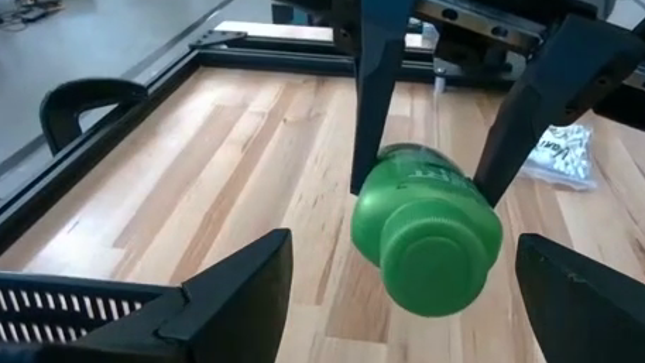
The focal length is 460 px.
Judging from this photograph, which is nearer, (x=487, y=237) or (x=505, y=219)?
(x=487, y=237)

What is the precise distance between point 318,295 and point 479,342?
0.106m

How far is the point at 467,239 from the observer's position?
90 mm

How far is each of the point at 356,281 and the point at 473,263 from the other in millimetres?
228

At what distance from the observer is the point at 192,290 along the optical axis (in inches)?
3.08

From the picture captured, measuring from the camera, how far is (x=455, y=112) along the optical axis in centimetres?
50.3

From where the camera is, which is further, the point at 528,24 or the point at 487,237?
the point at 528,24

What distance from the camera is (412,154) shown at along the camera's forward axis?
13.9 centimetres

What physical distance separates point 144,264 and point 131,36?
317.4cm

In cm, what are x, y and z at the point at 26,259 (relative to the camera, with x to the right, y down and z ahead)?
(-20.8, 5.5, 34.0)

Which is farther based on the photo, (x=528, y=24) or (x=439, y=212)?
(x=528, y=24)

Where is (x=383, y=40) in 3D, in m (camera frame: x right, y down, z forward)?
(0.021, -0.047, 0.152)

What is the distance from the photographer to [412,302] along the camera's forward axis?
0.308 ft

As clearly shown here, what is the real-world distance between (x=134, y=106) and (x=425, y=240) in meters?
0.467

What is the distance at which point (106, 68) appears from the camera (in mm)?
2704

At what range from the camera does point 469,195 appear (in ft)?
0.350

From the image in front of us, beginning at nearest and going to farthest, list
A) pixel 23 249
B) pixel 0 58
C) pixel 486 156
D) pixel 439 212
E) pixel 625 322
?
pixel 625 322 < pixel 439 212 < pixel 486 156 < pixel 23 249 < pixel 0 58

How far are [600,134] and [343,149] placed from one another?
0.274 metres

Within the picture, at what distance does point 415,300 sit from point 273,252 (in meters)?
0.031

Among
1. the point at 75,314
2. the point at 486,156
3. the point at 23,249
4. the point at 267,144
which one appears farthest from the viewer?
the point at 267,144

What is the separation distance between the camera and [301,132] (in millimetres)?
477

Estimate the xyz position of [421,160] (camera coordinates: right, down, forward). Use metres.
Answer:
(0.029, -0.006, 0.131)

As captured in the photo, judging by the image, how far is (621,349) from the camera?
6.5 centimetres
